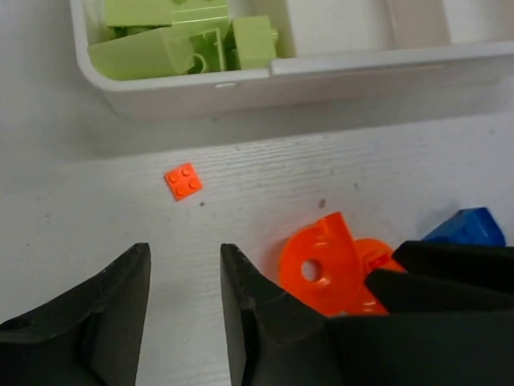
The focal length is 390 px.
Cropping away the lower part of the picture bit by bit, which of the lime green brick seen at column 130, row 7 or the small orange square seen at column 181, row 178 is the last to remain? Answer: The lime green brick
If the lime green brick seen at column 130, row 7 were pushed a little toward the left edge of the frame, would it get farther from the centre? Answer: Yes
